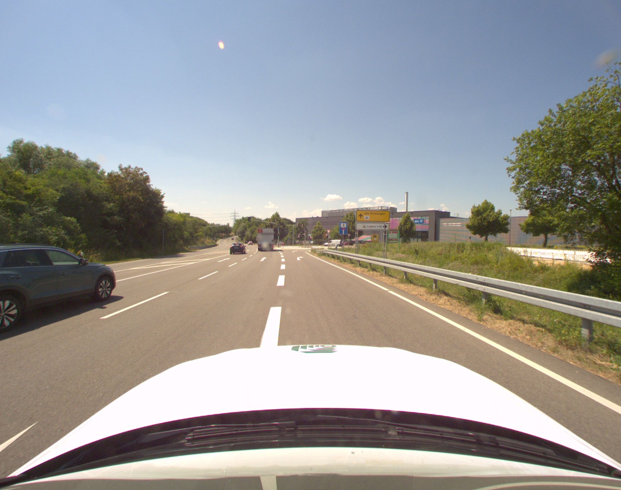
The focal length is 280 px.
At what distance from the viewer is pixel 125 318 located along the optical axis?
5.72 metres

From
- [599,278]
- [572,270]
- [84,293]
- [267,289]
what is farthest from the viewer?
[572,270]

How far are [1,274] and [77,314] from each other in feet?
5.27

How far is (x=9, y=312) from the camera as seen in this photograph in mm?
5034

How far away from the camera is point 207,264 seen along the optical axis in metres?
20.5

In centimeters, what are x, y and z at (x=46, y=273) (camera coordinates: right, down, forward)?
(-553, 59, 579)

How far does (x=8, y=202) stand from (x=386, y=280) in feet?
83.1

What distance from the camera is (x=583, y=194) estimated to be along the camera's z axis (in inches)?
395

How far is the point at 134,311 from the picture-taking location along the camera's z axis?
6423mm

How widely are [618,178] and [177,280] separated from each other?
53.7 feet

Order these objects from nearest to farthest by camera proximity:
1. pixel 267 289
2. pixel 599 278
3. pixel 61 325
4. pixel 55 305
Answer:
1. pixel 61 325
2. pixel 55 305
3. pixel 267 289
4. pixel 599 278

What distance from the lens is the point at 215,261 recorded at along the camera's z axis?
73.7ft

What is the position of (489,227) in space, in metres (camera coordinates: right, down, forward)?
(39.48, -3.88, 61.02)

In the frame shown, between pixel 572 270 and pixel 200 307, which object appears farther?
pixel 572 270

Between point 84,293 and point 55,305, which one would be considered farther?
point 84,293

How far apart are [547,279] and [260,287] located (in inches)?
548

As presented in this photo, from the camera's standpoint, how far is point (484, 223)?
5929cm

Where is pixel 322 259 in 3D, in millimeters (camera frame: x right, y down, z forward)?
(1060, 1208, 23725)

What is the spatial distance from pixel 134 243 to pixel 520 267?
38404mm

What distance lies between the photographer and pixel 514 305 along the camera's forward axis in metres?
6.13

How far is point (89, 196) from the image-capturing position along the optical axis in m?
26.2

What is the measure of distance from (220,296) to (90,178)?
124 feet

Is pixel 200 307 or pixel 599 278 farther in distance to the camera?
pixel 599 278
